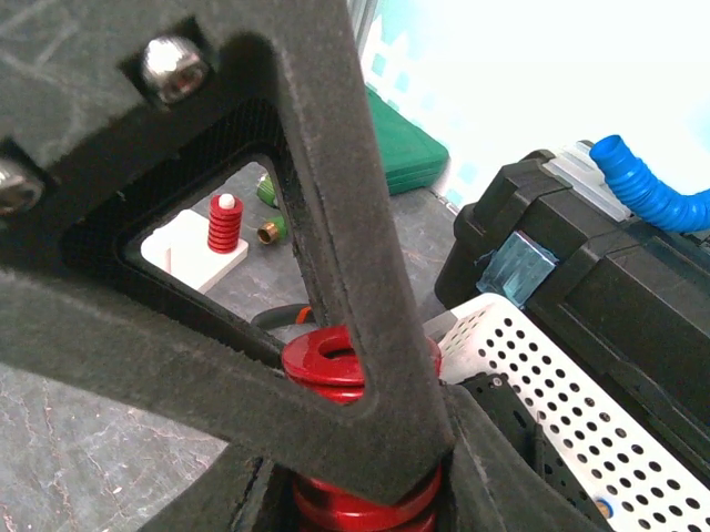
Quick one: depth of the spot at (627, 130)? Approx. 468 mm.
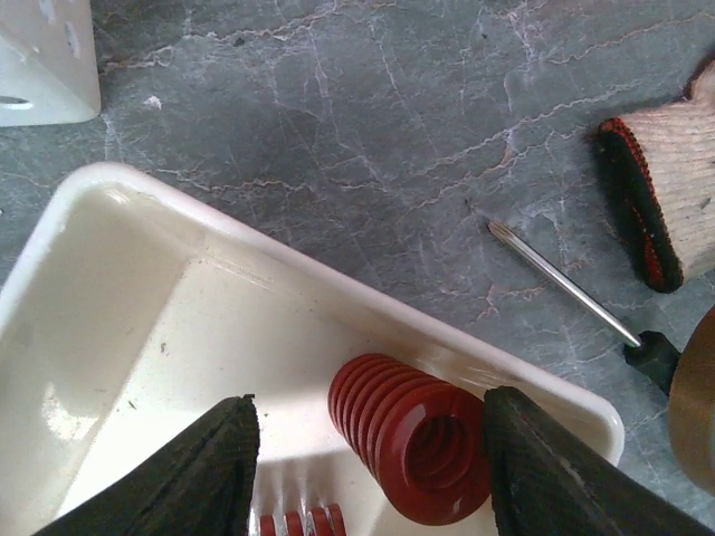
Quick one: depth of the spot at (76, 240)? Approx. 71 mm.
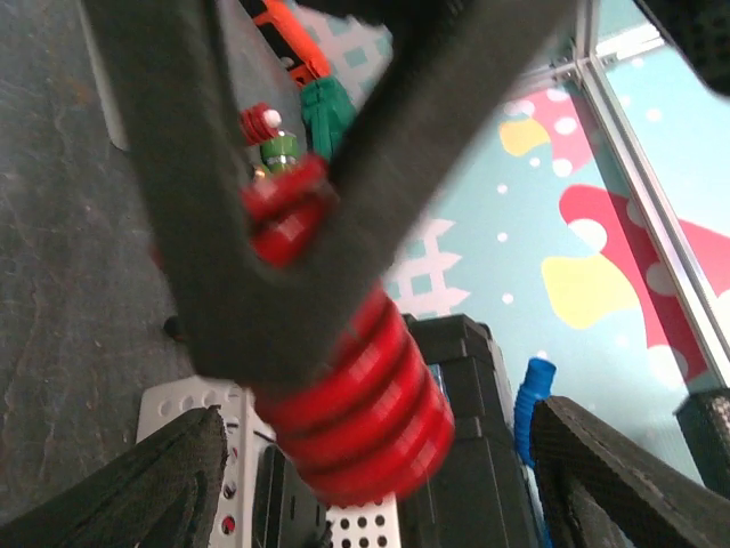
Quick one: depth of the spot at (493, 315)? Approx. 612 mm.
